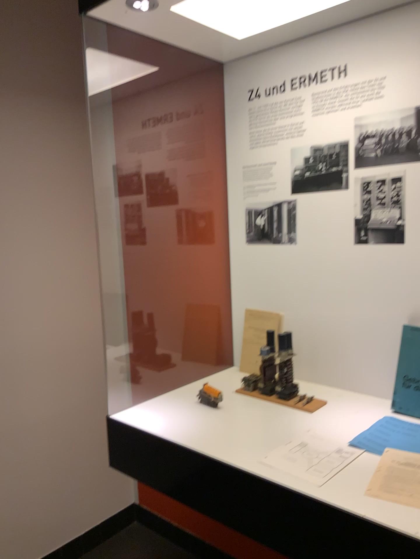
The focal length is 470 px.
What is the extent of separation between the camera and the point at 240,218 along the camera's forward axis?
1641 millimetres

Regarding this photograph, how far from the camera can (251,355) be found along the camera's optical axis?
1.64 m

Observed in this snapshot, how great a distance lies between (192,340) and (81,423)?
644 millimetres

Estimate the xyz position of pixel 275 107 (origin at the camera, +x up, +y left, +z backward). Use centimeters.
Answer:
(54, -21, -151)

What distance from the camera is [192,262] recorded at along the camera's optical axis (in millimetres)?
1887

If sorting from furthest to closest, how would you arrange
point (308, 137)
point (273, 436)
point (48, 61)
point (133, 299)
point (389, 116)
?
point (133, 299), point (48, 61), point (308, 137), point (389, 116), point (273, 436)

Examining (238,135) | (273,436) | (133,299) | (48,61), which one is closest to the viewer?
(273,436)

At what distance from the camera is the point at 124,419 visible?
1288 mm

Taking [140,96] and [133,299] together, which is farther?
[133,299]

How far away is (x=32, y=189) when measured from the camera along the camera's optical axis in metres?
1.85

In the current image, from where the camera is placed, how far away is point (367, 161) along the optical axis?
4.37 ft

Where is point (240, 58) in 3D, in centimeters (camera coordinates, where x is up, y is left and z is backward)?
(72, -11, -157)

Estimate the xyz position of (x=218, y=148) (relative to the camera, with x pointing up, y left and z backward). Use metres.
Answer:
(0.46, -0.04, -1.73)

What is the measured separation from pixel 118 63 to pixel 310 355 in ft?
4.86

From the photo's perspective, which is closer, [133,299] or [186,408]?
[186,408]

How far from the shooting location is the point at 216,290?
1.82 metres

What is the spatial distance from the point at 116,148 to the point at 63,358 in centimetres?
95

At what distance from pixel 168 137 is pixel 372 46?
2.83 ft

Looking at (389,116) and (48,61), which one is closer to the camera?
(389,116)

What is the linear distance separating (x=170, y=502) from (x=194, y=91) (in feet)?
5.87

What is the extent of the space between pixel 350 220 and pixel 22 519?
1.71 m

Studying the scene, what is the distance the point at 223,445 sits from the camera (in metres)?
1.13

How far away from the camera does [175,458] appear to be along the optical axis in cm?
114
